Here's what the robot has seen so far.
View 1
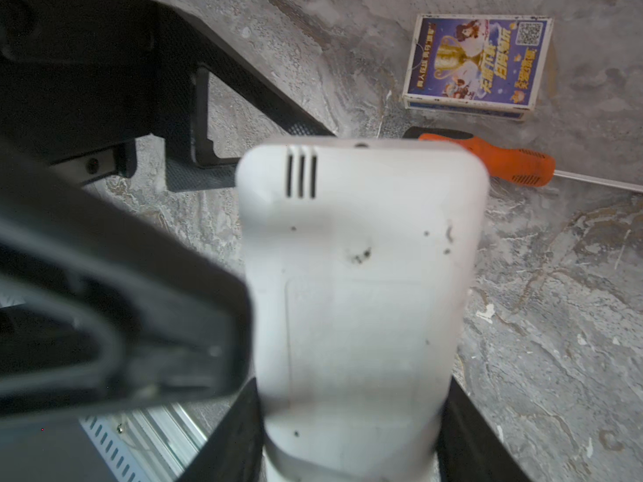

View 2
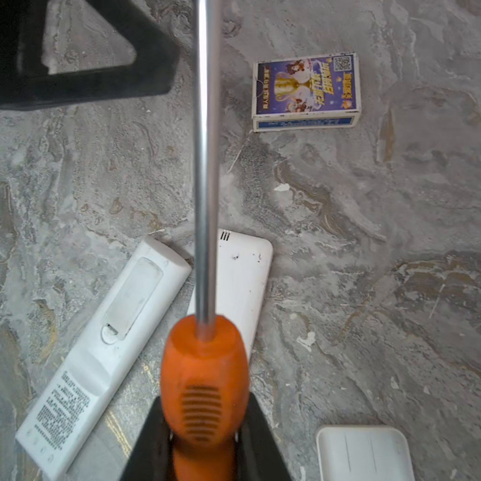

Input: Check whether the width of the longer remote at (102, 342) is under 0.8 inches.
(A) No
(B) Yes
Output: (A)
